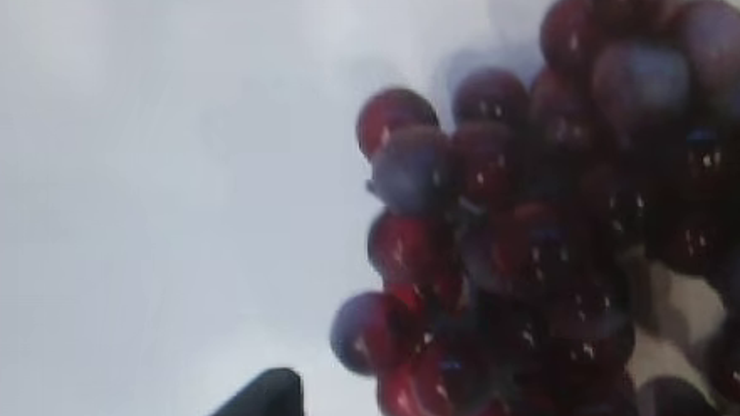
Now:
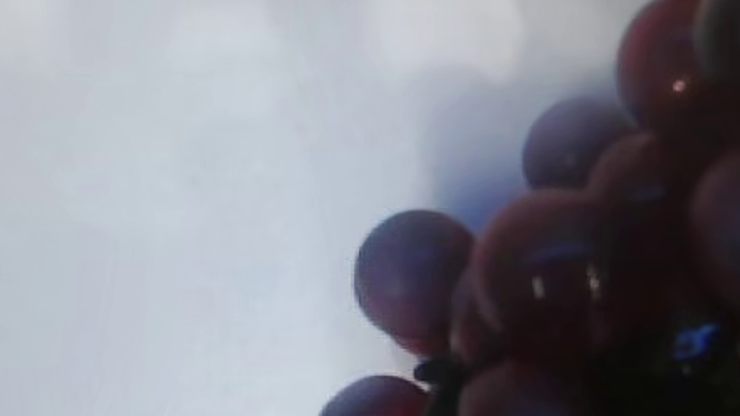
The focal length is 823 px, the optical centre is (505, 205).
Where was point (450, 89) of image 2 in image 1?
[485, 24]
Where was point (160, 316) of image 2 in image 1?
[278, 165]
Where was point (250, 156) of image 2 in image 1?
[351, 60]
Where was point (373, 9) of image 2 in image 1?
out of view
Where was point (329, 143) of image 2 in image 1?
[403, 55]
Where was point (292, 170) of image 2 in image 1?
[377, 71]
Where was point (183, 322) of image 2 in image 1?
[294, 170]
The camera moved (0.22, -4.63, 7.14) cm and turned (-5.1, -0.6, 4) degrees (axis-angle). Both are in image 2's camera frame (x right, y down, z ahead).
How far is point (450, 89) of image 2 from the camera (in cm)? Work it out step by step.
Match in image 1: (485, 24)
Lens distortion: small
Corrected for the turn = (485, 24) rotated by (5.1, 0.6, -4) degrees = (478, -53)
Shift in y = -53 - 89 = -142 px
Pixels from centre = -53 - 205 = -258 px
Depth = (focal length · move down - pixels from centre · move ahead) / shift = (823 · (-4.63) - (-258) · 7.14) / (-142) = (-3810.49 - (-1842.12)) / (-142) = -1968.37 / (-142) = 13.9 cm
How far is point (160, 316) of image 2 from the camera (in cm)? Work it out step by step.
Match in image 1: (278, 165)
Lens distortion: small
Corrected for the turn = (278, 165) rotated by (5.1, 0.6, -4) degrees = (281, 107)
Shift in y = 107 - 316 = -209 px
Pixels from centre = 107 - 205 = -98 px
Depth = (focal length · move down - pixels from centre · move ahead) / shift = (823 · (-4.63) - (-98) · 7.14) / (-209) = (-3810.49 - (-699.72)) / (-209) = -3110.77 / (-209) = 14.9 cm
